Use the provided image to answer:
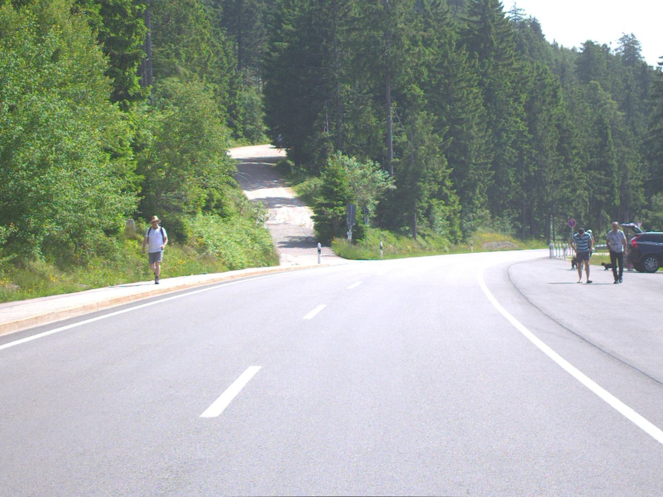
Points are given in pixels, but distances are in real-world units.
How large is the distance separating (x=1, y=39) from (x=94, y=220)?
236 inches

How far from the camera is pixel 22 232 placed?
31228 mm

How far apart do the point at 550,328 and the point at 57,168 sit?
16.0 meters

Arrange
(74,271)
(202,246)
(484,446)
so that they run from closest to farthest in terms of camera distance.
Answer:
(484,446), (74,271), (202,246)

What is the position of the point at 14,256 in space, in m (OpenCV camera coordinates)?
(-7.20, 0.17, 32.31)

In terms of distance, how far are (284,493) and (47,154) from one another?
25498 millimetres

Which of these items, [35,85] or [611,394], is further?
[35,85]

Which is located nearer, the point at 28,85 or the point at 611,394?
the point at 611,394

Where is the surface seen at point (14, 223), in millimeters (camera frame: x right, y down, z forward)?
(-7501, -577, 33644)

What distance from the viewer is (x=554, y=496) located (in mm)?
8156

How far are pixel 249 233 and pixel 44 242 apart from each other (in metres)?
28.5

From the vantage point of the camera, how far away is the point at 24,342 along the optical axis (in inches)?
721

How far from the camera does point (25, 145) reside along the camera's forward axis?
33033 millimetres

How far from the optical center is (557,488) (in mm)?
8399

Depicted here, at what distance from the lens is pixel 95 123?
34775mm

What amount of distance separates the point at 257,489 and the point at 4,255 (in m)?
24.0

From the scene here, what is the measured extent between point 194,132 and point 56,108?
827 inches

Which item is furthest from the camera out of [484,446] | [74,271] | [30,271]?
[74,271]

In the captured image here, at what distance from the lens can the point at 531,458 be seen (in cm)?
940

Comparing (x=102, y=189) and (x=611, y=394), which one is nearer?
(x=611, y=394)

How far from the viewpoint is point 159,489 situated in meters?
8.14

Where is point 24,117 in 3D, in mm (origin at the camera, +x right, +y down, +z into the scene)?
(-7036, -2989, 32585)

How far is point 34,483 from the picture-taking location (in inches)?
330
